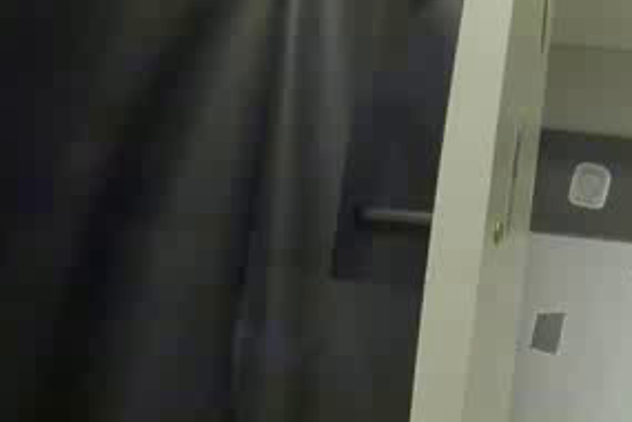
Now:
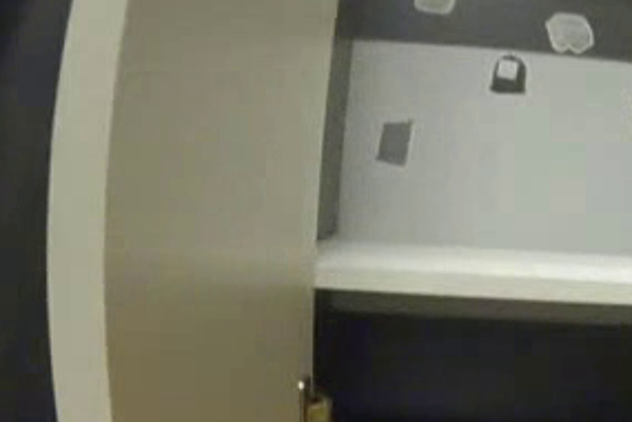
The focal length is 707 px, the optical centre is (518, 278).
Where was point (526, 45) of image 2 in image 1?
out of view
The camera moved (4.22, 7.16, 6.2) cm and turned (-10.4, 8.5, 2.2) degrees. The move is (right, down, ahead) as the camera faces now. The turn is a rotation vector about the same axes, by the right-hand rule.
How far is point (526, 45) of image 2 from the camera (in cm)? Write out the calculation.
Match in image 1: out of view, so can't triangulate
Estimated depth ~ 65.3 cm
